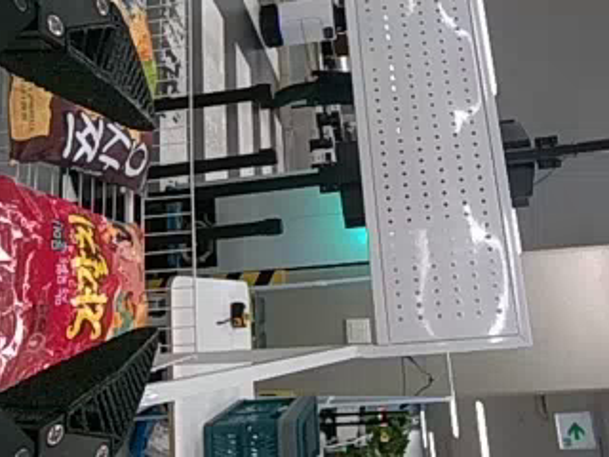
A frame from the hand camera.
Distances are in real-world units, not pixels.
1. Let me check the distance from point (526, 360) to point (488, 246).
~178cm.
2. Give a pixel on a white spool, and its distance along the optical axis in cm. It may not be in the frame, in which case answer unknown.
unknown
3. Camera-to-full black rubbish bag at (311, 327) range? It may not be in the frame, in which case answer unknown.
unknown
